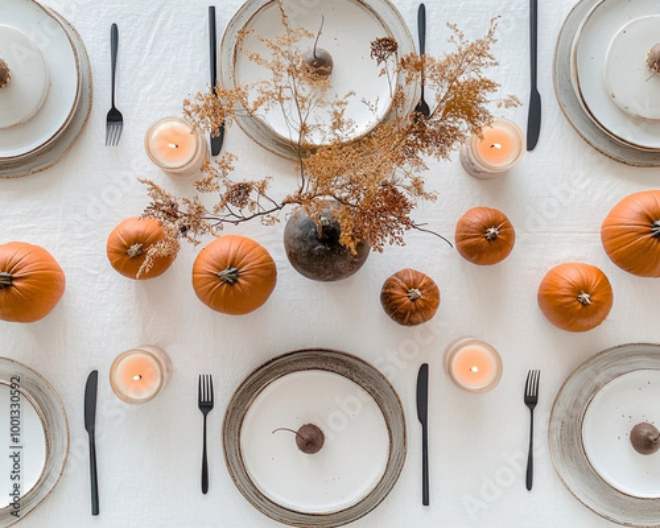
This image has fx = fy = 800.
Operator: At what distance from the camera does the orange pumpkin at (234,275) appear in cm? A rough figure will do. Just the number.
Robot: 107
Operator: What's the 3D distance the orange pumpkin at (234,275) to the candle in glass holder at (140,374) in cm? A rough figure will do. Just the number.
Robot: 21
Operator: How far does the camera sit from the candle in glass holder at (140,374) in cm? A rough figure will do. Just the number.
Robot: 114
Operator: What's the distance between the black handled knife at (214,79) and pixel (363,361) in cm? A rough figure will do. Just the number.
Robot: 47
Operator: Estimate how far from the lens the black handled knife at (214,79) is. In cm, please. A rough figure will do. Just the number.
Robot: 118
Operator: Estimate the distance between the camera and pixel (98,420). In cm, please. A rough figure will do. Just the number.
Robot: 117
